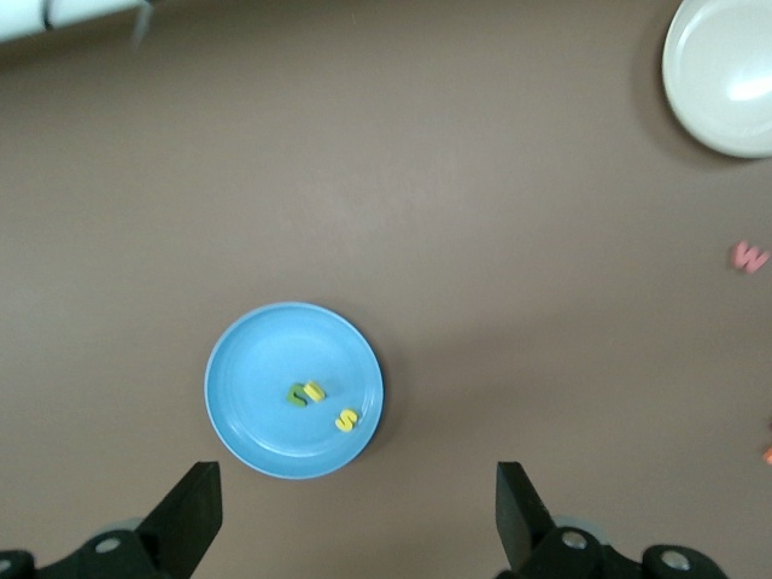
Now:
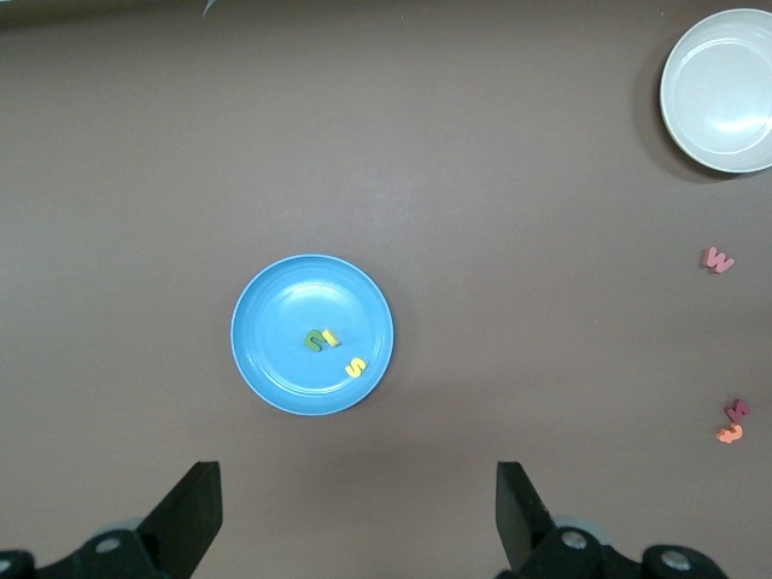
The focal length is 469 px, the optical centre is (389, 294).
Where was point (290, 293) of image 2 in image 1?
[265, 346]
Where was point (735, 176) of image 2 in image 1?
[757, 161]
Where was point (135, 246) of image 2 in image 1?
[95, 312]
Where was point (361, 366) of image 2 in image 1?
[352, 418]
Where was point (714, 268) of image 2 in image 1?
[745, 267]
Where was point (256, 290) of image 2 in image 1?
[227, 347]
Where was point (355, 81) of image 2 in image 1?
[309, 101]
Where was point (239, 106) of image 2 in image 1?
[186, 146]
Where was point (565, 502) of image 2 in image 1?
hidden
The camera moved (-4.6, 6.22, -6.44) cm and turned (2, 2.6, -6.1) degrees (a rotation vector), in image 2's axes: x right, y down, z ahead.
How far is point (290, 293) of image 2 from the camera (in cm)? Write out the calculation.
Match in image 1: (265, 346)
Lens distortion: small
With the camera's turn undone = (265, 346) rotated by (-2, -2.6, 6.1) degrees = (236, 349)
Shift in y = 349 - 293 = 56 px
Pixels from centre = 349 - 294 = 55 px
Depth = (focal length · move down - pixels from centre · move ahead) / shift = (469 · 6.22 - 55 · (-6.44)) / 56 = (2917.18 - (-354.2)) / 56 = 3271.38 / 56 = 58.4 cm
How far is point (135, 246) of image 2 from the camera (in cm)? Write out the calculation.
Match in image 1: (95, 312)
Lens distortion: small
With the camera's turn undone = (95, 312) rotated by (-2, -2.6, 6.1) degrees = (63, 296)
Shift in x = 63 - 135 = -72 px
Pixels from centre = 63 - 389 = -326 px
Depth = (focal length · move right - pixels from centre · move ahead) / shift = (469 · (-4.6) - (-326) · (-6.44)) / (-72) = (-2157.4 - 2099.44) / (-72) = -4256.84 / (-72) = 59.1 cm
